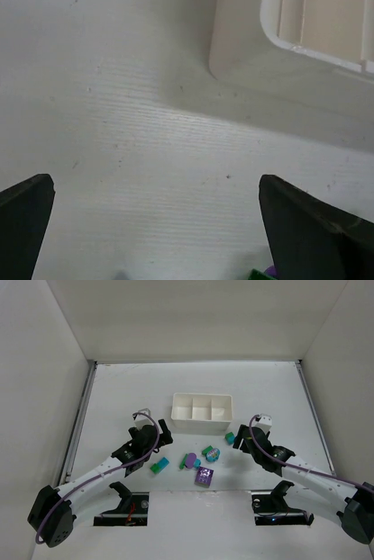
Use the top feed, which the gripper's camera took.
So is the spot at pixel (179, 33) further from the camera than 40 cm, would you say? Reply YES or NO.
NO.
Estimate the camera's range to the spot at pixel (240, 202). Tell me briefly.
26.4 cm or so.
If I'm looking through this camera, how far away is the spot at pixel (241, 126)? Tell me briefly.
Close to 26.9 cm.
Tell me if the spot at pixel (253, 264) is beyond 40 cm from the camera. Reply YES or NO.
NO.
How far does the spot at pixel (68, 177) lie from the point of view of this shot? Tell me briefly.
I'd say 22.1 cm.
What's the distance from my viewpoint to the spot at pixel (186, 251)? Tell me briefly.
It's roughly 24.6 cm from the lens.
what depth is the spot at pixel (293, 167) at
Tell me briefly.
Somewhere near 28.3 cm.
